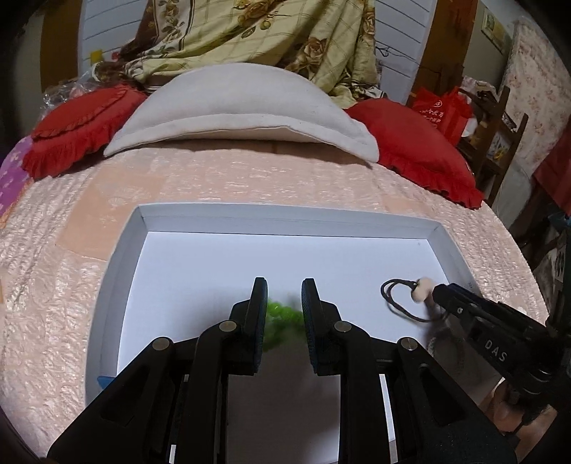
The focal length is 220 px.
Pixel (115, 103) nearer to the lens than the white shallow box at pixel (129, 250)? True or false? Answer: false
Which is the far one, the beige heart pendant at pixel (421, 289) or the white pillow at pixel (243, 114)? Answer: The white pillow, by depth.
How far is pixel (206, 199) from me, looking through this camera? Answer: Looks like 22.5 cm.
How much more remote from the camera is pixel (264, 229) than pixel (191, 328)? Answer: 6.3 cm behind.
